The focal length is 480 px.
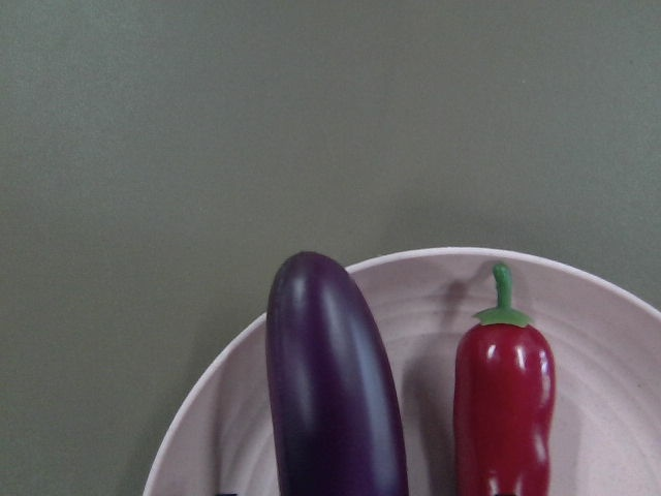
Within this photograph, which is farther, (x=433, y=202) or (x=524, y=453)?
(x=433, y=202)

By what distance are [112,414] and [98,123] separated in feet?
0.41

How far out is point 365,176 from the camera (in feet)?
0.68

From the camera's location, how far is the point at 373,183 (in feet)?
0.67

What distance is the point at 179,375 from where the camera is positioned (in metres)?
0.20

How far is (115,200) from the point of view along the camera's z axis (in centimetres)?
20.9

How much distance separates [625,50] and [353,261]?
15.1 centimetres

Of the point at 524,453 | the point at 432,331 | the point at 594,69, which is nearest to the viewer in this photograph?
the point at 524,453

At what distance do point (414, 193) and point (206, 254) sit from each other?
9.2 centimetres

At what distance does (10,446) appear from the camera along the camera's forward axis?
0.20 meters

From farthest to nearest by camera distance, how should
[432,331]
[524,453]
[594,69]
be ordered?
[594,69] → [432,331] → [524,453]

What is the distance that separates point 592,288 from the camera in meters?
0.17

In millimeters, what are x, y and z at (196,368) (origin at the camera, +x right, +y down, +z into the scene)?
(-55, 48, 198)

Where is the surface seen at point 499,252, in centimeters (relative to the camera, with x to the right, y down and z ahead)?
(5.9, 0.1, 16.7)

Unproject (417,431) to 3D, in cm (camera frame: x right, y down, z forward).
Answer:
(3.3, 7.0, 18.6)

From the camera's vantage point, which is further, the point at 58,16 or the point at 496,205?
the point at 58,16

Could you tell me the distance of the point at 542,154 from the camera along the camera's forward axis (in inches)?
8.00

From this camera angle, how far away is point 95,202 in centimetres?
21.0

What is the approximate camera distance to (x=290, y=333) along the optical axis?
143 mm

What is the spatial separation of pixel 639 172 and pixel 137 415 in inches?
9.09

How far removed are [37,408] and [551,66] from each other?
10.33 inches

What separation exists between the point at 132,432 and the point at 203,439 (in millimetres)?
42

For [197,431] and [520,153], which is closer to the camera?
[197,431]
